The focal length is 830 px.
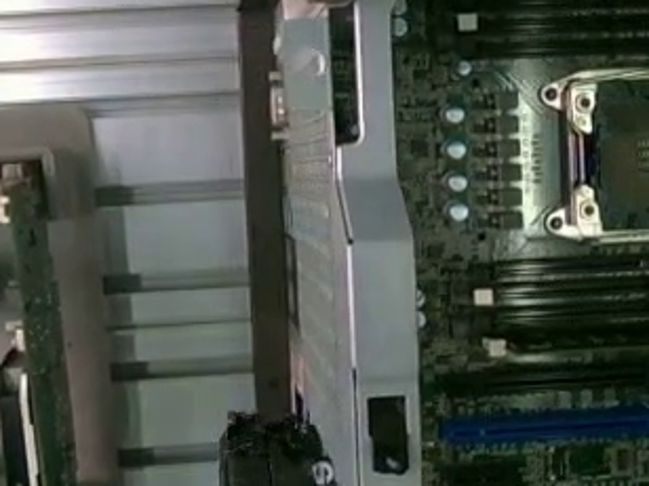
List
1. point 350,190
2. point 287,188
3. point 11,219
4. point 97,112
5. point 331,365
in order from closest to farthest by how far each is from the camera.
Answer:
point 350,190 → point 331,365 → point 11,219 → point 287,188 → point 97,112

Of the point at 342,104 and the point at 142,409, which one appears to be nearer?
the point at 342,104

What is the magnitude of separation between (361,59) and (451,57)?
150mm

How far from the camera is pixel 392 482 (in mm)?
216

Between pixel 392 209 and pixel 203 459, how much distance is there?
210mm

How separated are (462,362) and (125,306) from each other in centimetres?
15.1

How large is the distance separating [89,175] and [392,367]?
0.199 m

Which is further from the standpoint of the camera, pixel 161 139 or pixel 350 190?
pixel 161 139

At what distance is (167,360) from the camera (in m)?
0.374

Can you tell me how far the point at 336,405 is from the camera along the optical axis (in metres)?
0.241

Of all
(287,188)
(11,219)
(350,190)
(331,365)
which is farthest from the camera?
(287,188)

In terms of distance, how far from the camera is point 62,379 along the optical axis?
0.331m

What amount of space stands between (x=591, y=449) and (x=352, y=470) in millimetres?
203

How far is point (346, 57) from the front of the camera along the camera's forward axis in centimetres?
22.2

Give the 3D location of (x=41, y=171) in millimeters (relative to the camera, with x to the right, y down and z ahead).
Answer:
(-113, -28, 319)

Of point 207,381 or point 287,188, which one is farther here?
point 207,381

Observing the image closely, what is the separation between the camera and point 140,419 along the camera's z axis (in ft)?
1.230

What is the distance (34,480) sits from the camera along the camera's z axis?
0.948 feet

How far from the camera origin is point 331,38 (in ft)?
0.726

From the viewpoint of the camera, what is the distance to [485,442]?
37.7 centimetres

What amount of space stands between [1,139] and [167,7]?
0.095m

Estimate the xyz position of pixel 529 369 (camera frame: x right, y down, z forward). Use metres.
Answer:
(0.088, 0.055, 0.376)

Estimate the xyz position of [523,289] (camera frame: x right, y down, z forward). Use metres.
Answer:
(0.085, 0.020, 0.372)
